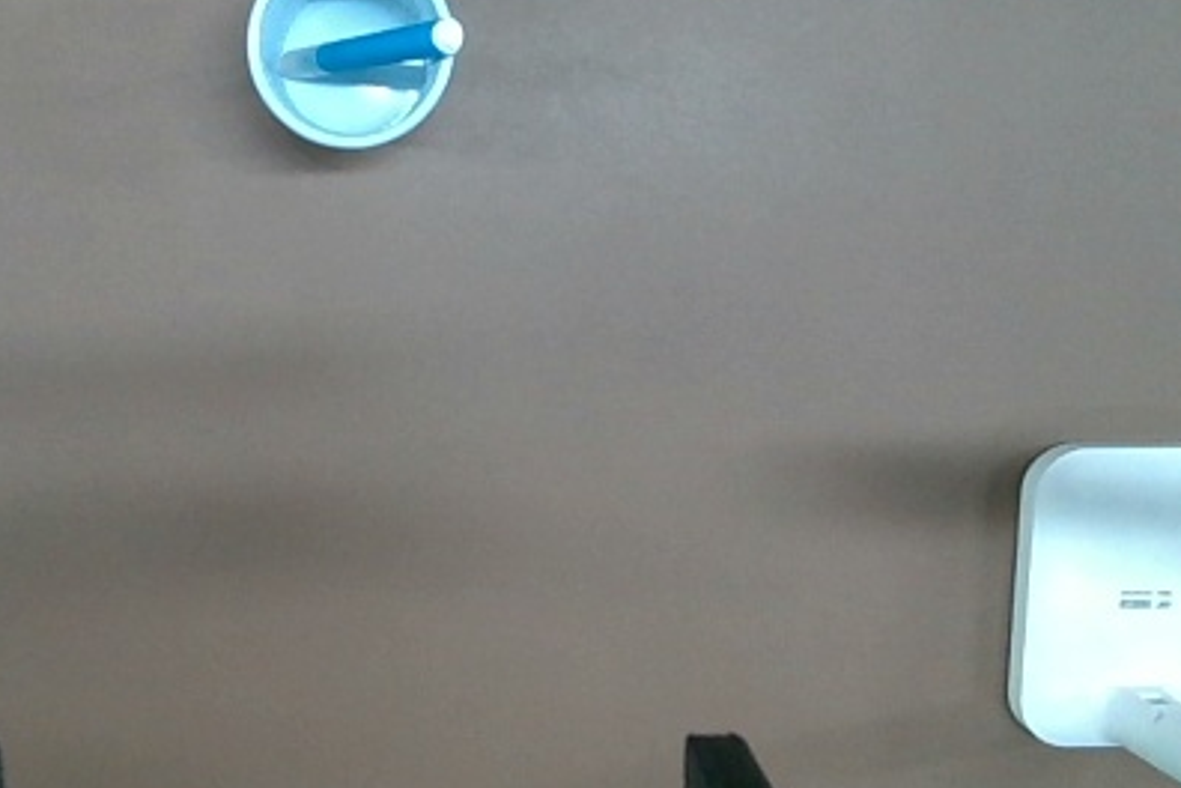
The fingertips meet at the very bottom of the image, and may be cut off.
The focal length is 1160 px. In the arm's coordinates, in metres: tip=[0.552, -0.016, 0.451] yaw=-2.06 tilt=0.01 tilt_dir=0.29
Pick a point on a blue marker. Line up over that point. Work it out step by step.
Blue marker: pixel (424, 40)
Spot straight below the gripper: (401, 363)
Error right in the image ~ 0.014 m
Error up in the image ~ 0.152 m
Image right, in the arm's axes = (cos(yaw), sin(yaw)) = (cos(-2.06), sin(-2.06)) = (-0.470, -0.883)
Image up, in the arm's axes = (-sin(yaw), cos(yaw)) = (0.883, -0.470)
Move = error right * image right + error up * image up = 0.014 * (-0.470, -0.883) + 0.152 * (0.883, -0.470) = (0.128, -0.084) m
New position = tip + move = (0.552, -0.016) + (0.128, -0.084) = (0.680, -0.100) m
Length of the move = sqrt(0.128**2 + (-0.084)**2) = 0.153 m
Lined up before the move (within 0.02 m)? 0.153 >= 0.02, so no
